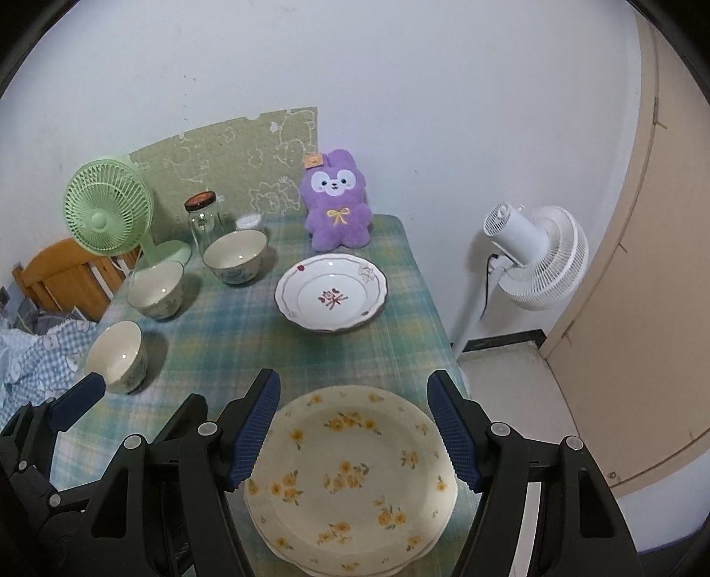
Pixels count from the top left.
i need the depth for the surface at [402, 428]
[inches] About 10.2 in.
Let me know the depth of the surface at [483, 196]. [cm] About 64.7 cm.
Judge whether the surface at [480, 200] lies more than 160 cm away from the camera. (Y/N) N.
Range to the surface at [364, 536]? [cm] About 19.2 cm.
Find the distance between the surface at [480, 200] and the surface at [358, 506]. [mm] About 739 mm.
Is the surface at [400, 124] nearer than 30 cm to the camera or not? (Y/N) N.
